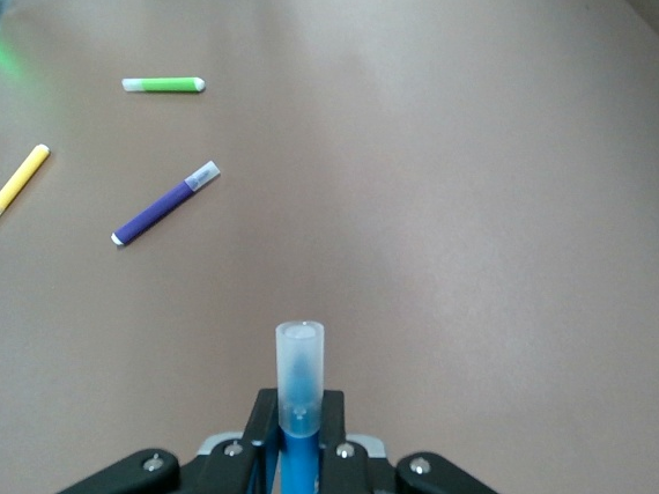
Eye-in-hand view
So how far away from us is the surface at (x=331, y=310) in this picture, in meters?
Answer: 0.361 meters
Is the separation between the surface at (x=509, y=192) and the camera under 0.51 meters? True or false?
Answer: true
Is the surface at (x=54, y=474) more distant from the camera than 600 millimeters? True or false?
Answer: false
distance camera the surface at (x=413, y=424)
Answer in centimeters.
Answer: 30.1 centimeters
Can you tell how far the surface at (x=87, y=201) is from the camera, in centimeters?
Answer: 52.4 centimeters
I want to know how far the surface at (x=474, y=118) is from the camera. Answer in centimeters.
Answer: 41.2 centimeters
